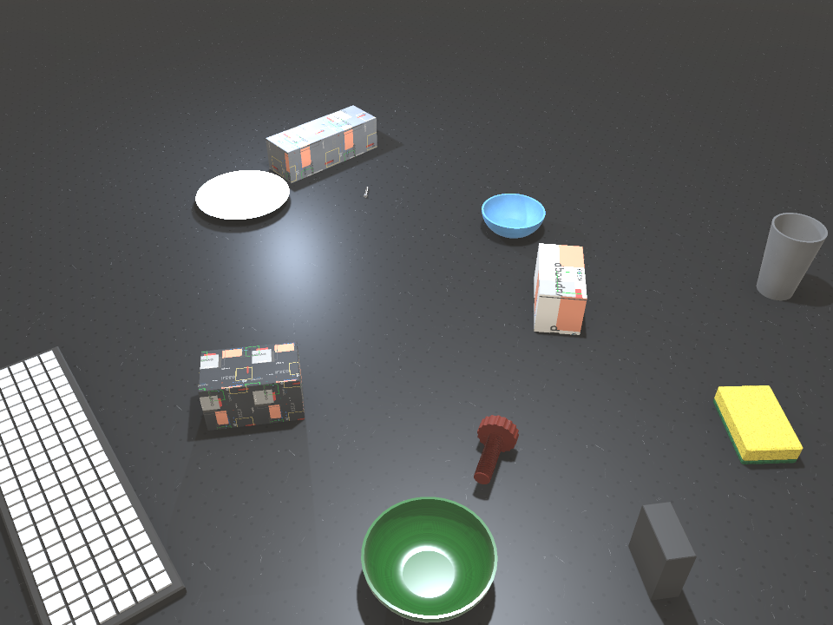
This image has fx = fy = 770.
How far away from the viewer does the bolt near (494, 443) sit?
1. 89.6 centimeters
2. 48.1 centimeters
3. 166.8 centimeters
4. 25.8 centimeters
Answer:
1
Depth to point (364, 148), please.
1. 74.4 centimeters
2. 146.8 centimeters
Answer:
2
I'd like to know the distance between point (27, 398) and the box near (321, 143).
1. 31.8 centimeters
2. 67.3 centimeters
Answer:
2
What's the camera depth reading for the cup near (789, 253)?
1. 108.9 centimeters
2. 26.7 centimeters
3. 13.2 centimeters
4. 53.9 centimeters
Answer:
1
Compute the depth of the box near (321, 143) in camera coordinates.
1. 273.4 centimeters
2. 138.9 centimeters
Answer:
2
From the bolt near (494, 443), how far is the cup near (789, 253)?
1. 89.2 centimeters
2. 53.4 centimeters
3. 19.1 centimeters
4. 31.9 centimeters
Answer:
2
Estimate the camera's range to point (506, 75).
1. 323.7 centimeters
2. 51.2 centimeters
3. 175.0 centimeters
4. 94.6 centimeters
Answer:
3
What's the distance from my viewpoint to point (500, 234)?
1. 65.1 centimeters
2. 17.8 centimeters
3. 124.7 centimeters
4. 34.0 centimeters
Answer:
3
